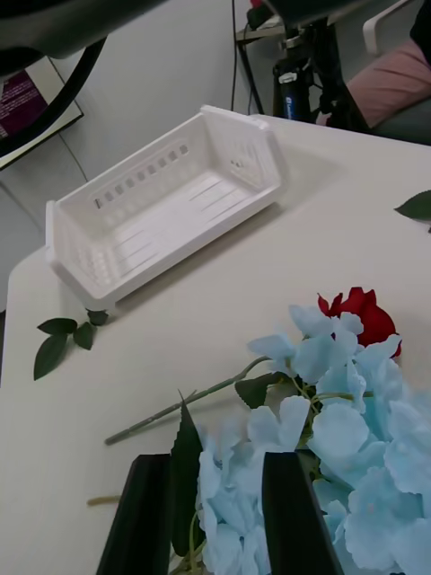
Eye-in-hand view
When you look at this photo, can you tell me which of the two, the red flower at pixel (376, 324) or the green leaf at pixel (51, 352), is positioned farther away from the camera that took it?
green leaf
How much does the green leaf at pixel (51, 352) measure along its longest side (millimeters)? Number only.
73
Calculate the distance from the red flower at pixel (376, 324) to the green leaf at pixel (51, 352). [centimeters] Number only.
44.6
